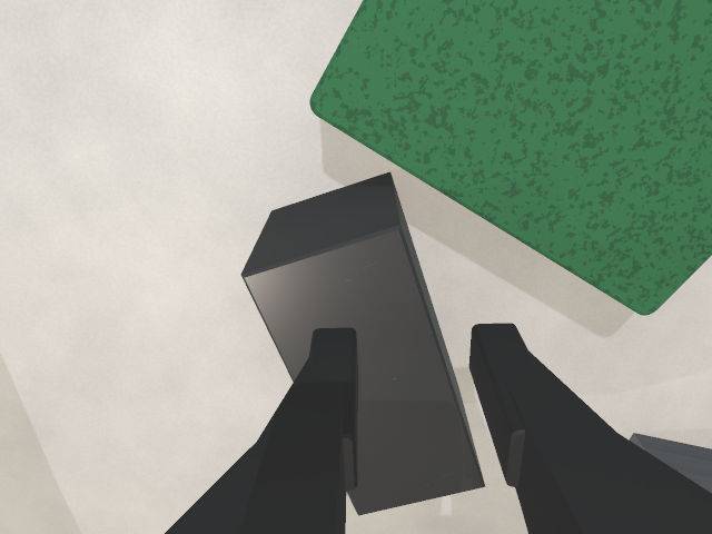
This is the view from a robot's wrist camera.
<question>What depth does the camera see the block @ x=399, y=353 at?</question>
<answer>12.7 centimeters</answer>
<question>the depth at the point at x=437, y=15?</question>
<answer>11.2 centimeters</answer>
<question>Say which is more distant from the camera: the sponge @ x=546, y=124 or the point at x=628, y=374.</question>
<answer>The point at x=628, y=374</answer>
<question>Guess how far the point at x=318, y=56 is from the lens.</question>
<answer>14.1 centimeters</answer>
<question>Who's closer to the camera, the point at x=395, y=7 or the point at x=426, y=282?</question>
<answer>The point at x=395, y=7</answer>
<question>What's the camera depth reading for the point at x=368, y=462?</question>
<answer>14.3 centimeters</answer>
